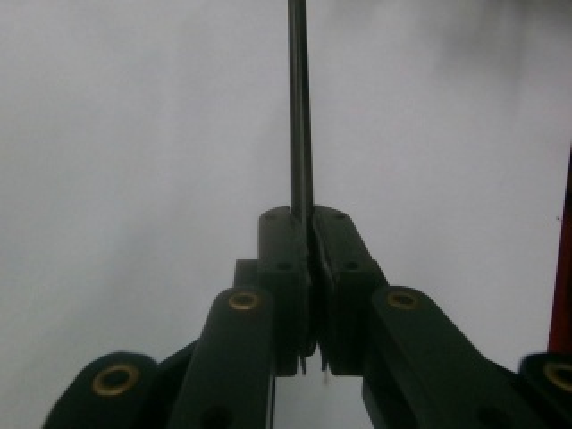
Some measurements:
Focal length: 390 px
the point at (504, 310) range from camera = 17.9 cm.
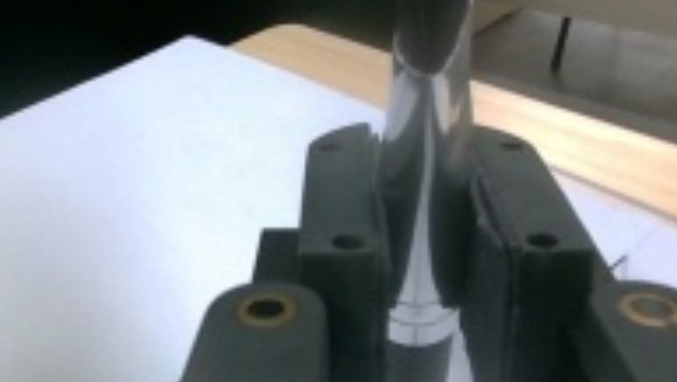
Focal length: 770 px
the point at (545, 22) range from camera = 212.2 cm.
